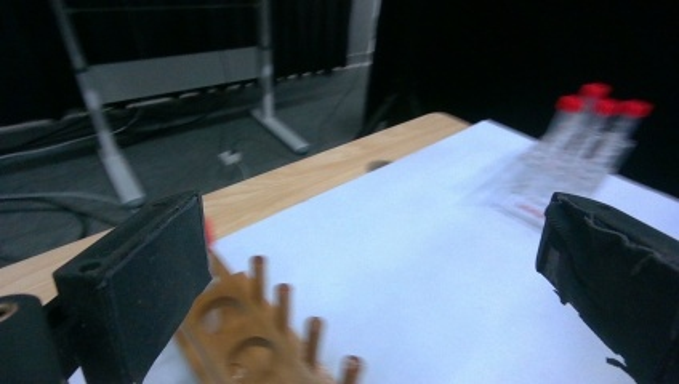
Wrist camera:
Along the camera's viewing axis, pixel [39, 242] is 1.101m out.
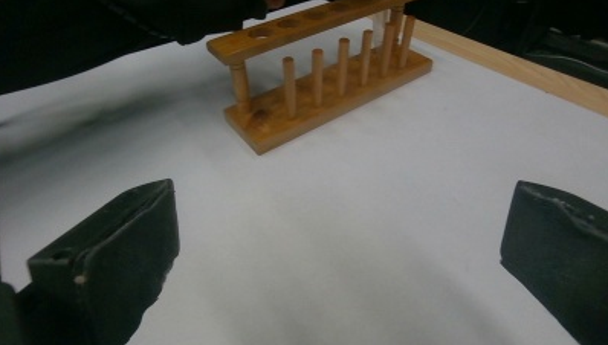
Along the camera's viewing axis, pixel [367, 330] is 0.193m out.
